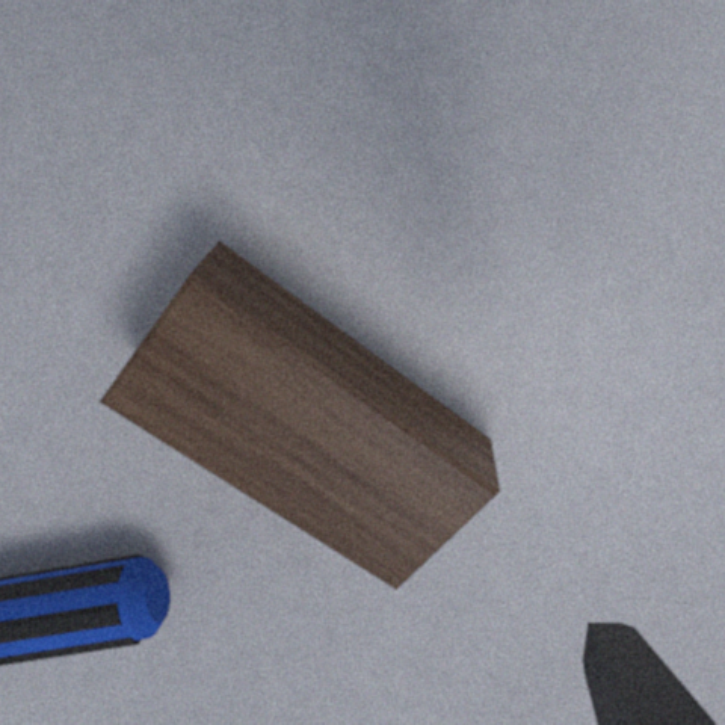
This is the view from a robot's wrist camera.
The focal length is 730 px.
> How far is the block displaced sideways from the gripper fingers?
Right: 8 millimetres.
> Is the block beyond where the jaws end up after a 20 millimetres advance along their pointing direction? (yes/no)
Yes.
> What vertical jog, in the gripper's own frame, puts the fingertips in line with the block?
Up: 8 millimetres.
> How far from the camera would you say the point at (268, 408) is?
135 millimetres.
> The point at (384, 80): how do the jaws need to move on all three axes to get there?
Right: 23 millimetres / up: 67 millimetres / forward: 66 millimetres.
> Is the point at (268, 408) higher or lower than the gripper's aim point in the wrist camera, and by what distance?
Up: 11 millimetres.
